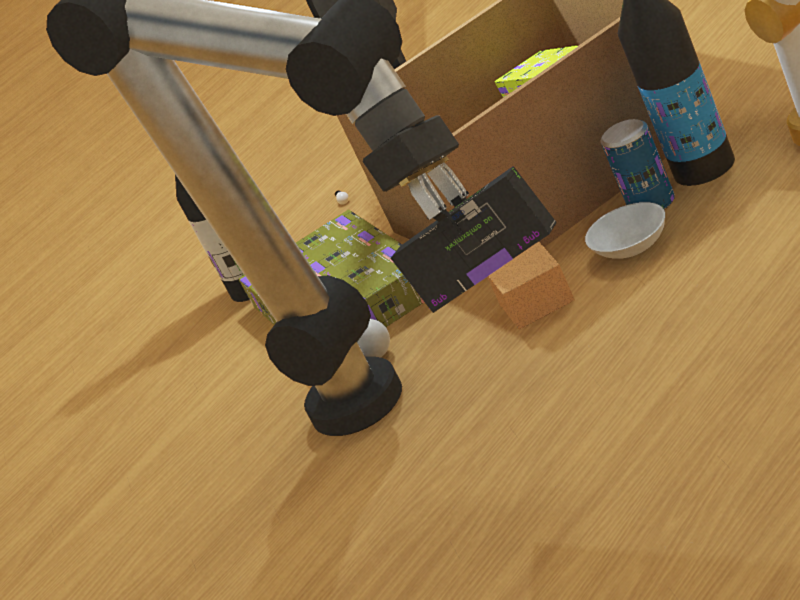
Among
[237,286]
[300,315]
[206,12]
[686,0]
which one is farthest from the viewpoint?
[686,0]

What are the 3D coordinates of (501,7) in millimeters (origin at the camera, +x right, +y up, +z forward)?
(153, 441, 2707)

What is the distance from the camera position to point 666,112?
94.85 inches

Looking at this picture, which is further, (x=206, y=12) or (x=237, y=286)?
(x=237, y=286)

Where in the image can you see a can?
(637, 164)

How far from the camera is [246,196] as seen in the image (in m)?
2.18

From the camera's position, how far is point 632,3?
2.35m

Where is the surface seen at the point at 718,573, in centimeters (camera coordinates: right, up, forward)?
(32.0, -27.5, 180.3)

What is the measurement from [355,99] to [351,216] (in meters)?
0.67

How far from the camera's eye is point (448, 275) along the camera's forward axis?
81.58 inches

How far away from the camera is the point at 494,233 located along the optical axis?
2037mm

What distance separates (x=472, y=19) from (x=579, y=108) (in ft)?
1.00

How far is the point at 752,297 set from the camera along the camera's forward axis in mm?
2183

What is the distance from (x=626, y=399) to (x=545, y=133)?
484 millimetres

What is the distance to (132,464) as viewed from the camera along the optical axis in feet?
8.10

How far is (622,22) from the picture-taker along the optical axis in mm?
2374

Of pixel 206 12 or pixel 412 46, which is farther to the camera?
pixel 412 46

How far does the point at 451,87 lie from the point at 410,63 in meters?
0.08
